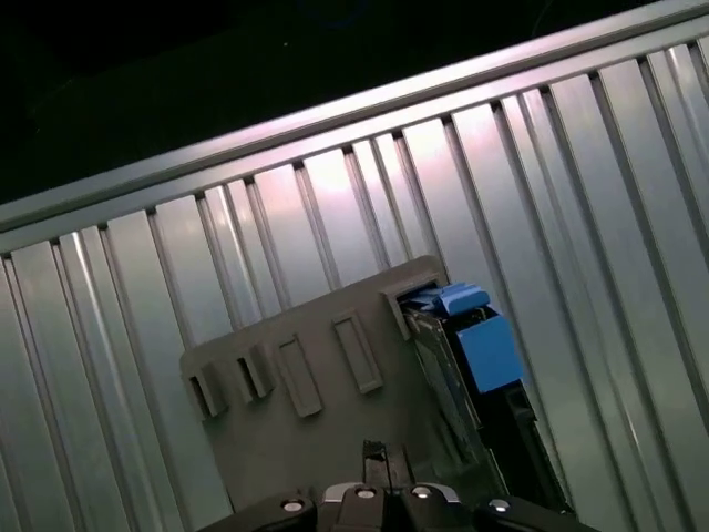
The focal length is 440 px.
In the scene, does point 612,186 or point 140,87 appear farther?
point 140,87

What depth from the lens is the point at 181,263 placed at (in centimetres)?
33.4

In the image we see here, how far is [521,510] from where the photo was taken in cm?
10.0

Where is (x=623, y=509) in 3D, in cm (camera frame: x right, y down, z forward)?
(20.1, 17.8, 32.5)

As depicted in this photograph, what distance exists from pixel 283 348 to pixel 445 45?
105.1cm

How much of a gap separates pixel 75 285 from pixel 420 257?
26.4 cm

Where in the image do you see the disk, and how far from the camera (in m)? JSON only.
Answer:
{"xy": [475, 355], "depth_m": 0.171}

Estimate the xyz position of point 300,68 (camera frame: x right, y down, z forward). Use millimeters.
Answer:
(-135, -507, 1087)

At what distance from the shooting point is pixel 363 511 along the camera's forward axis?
0.325 feet

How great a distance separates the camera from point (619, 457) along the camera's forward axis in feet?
1.065

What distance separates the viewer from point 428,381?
1.029 ft

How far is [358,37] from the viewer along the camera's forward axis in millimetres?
1104

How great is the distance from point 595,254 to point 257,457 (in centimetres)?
29.5

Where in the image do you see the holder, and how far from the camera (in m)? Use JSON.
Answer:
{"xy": [300, 431], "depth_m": 0.321}

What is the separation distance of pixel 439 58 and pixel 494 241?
3.077 ft

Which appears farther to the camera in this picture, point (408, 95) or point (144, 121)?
point (144, 121)

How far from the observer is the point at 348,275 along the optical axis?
33.1cm

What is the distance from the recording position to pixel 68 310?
13.10 inches
